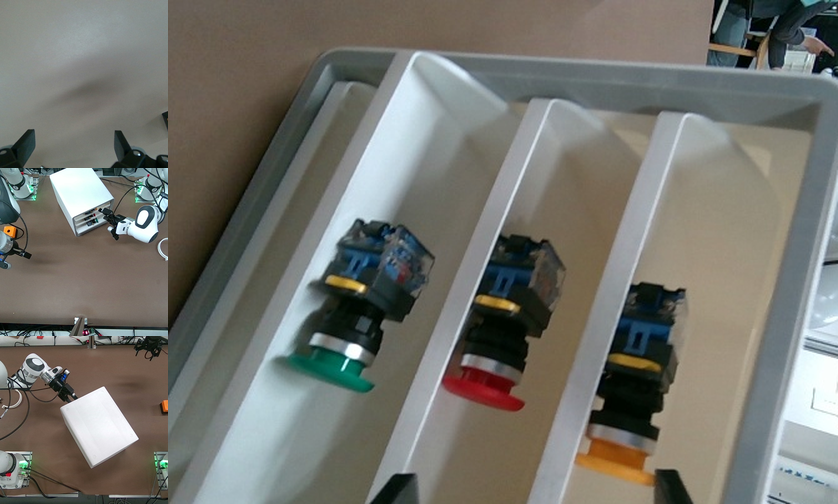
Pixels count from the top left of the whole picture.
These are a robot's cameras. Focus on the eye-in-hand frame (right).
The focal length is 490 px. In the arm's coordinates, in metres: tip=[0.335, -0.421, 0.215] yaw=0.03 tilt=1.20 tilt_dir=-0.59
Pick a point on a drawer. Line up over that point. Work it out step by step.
Drawer: at (791, 325)
Where the gripper would land: (275, 373)
Offset right in the picture ≈ 0.067 m
Offset up in the picture ≈ 0.043 m
Picture right, in the arm's axes = (cos(yaw), sin(yaw)) = (cos(0.03), sin(0.03)) = (1.000, 0.030)
Picture up, in the arm's axes = (-sin(yaw), cos(yaw)) = (-0.030, 1.000)
Move = offset right × picture right + offset up × picture up = 0.067 × (1.000, 0.030) + 0.043 × (-0.030, 1.000) = (0.066, 0.045) m
Goal = tip + move = (0.335, -0.421) + (0.066, 0.045) = (0.401, -0.376) m
Distance to move = √(0.066² + 0.045²) = 0.080 m
Lined up before moving (within 0.02 m)? 0.080 ≥ 0.02, so no
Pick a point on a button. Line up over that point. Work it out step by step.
Button: at (631, 401)
Where the gripper would land: (275, 373)
Offset right in the picture ≈ 0.047 m
Offset up in the picture ≈ 0.004 m
Picture right, in the arm's axes = (cos(yaw), sin(yaw)) = (cos(0.03), sin(0.03)) = (1.000, 0.030)
Picture up, in the arm's axes = (-sin(yaw), cos(yaw)) = (-0.030, 1.000)
Move = offset right × picture right + offset up × picture up = 0.047 × (1.000, 0.030) + 0.004 × (-0.030, 1.000) = (0.047, 0.005) m
Goal = tip + move = (0.335, -0.421) + (0.047, 0.005) = (0.382, -0.416) m
Distance to move = √(0.047² + 0.005²) = 0.047 m
Lined up before moving (within 0.02 m)? 0.047 ≥ 0.02, so no
